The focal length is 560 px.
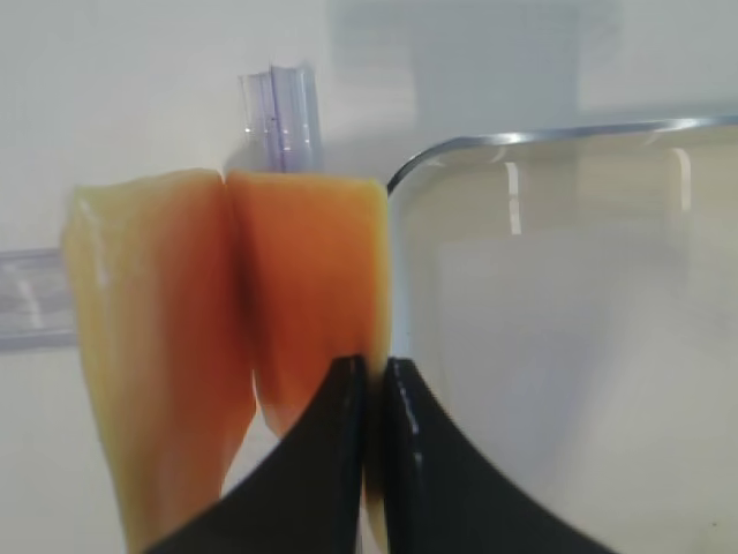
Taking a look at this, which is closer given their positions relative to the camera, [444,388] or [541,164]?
[541,164]

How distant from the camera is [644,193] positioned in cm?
18.9

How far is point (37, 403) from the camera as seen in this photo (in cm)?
20.5

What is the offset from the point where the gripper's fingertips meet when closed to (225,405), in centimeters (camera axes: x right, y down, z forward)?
(-3.9, 1.3, 2.9)

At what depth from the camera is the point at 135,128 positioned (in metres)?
0.182

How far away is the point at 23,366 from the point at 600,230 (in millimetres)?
206

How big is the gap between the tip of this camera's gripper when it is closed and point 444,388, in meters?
0.092

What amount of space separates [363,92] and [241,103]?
39 millimetres

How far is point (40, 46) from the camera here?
0.576ft

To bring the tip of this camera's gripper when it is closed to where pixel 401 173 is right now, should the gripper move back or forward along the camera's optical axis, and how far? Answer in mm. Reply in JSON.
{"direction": "forward", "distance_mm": 63}

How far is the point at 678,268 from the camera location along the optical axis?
0.196 meters

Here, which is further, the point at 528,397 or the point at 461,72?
the point at 528,397

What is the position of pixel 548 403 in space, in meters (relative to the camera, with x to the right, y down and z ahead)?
(0.065, 0.056, 0.209)

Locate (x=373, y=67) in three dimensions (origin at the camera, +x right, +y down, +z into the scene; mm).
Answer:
(1, -58, 177)

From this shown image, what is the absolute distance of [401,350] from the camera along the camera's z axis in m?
0.202

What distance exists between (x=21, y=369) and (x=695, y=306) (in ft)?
0.782

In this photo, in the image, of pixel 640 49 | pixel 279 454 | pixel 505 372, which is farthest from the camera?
pixel 505 372

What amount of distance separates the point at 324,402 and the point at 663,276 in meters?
0.149

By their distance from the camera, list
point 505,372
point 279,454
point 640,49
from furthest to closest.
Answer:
1. point 505,372
2. point 640,49
3. point 279,454

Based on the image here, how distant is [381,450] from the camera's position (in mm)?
111

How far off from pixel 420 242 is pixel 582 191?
56mm

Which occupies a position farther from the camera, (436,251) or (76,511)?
(76,511)

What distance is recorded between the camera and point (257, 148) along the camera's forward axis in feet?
0.599

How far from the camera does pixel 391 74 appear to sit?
178 mm

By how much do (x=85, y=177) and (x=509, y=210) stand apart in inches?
5.50

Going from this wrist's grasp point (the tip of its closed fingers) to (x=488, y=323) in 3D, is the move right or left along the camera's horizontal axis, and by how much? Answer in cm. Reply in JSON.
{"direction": "right", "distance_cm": 4.1}

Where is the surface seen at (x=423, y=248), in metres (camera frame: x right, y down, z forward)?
(0.018, -0.001, 0.193)
